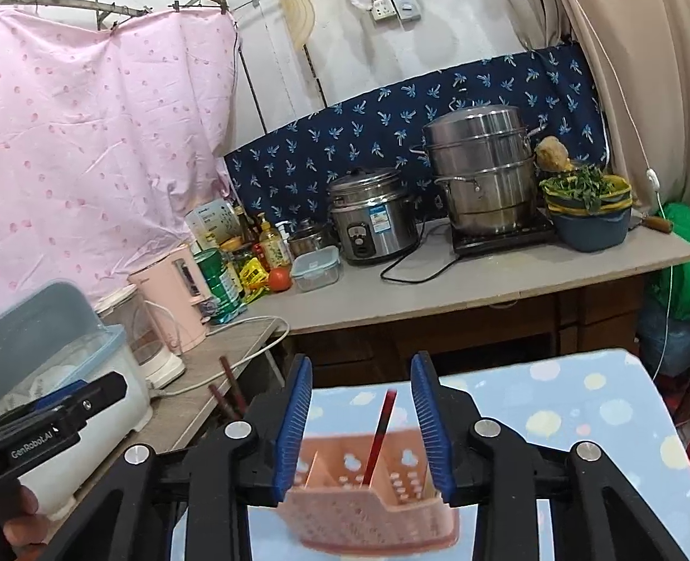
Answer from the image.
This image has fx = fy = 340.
1. I wonder if the holder located at (370, 501) is further away from the camera than the spot at pixel (435, 280).
No.
2. If you stretched a string from the holder located at (370, 501) straight to the spot at pixel (416, 33), how long would it be? [millimeters] Use a full sentence.
Measured in 3D, the distance from the holder located at (370, 501) to the spot at pixel (416, 33) is 1384 millimeters.
3. How far is the spot at pixel (292, 508) from where the picture was taken? [millimeters] Use a full sentence.
The distance between the lens and the spot at pixel (292, 508) is 278 millimeters.
4. Camera-to-spot at pixel (416, 33) range? [millimeters] Use a full sentence.
The picture puts the spot at pixel (416, 33) at a depth of 1034 millimeters.
